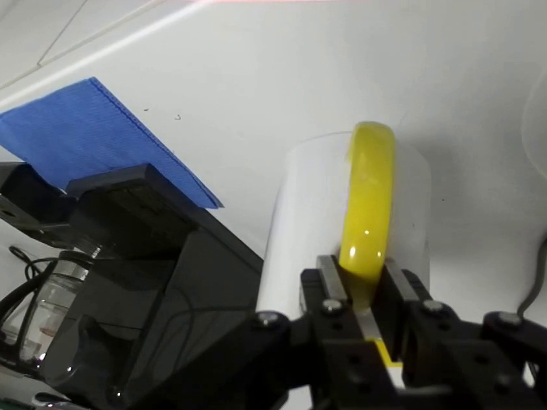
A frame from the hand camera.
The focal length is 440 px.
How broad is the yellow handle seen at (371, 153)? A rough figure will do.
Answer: 16 millimeters
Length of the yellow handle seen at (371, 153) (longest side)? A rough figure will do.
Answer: 71 millimeters
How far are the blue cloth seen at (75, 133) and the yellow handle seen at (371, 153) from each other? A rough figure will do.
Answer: 401 millimeters
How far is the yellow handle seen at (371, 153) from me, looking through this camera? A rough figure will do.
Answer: 163 millimeters
